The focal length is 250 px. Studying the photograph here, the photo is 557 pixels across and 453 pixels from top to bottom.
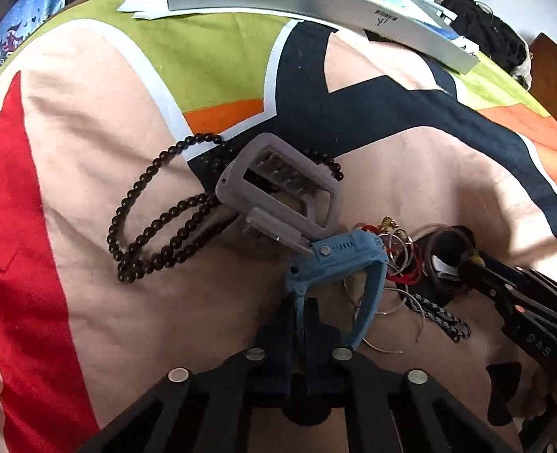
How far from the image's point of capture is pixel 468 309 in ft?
0.46

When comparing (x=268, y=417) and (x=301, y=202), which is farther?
(x=301, y=202)

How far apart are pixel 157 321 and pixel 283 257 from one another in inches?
3.00

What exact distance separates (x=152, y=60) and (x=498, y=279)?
0.915 feet

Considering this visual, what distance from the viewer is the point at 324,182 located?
128 mm

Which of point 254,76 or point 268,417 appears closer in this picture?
point 268,417

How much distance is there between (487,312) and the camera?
0.14 metres

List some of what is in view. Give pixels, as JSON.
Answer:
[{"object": "bed cover", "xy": [93, 140]}]

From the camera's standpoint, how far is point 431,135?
0.542ft

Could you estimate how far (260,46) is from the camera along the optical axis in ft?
0.46

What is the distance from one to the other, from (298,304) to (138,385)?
82mm

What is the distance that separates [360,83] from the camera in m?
0.16

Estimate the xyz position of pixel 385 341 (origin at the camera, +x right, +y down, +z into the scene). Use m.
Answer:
(0.060, 0.065, 0.119)

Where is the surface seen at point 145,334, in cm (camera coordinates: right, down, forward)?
(-5.8, 4.5, 8.7)

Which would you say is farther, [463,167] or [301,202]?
[463,167]

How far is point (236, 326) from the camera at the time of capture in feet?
0.33

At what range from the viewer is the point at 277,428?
0.235 feet

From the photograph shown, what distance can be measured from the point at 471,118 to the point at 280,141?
0.777ft
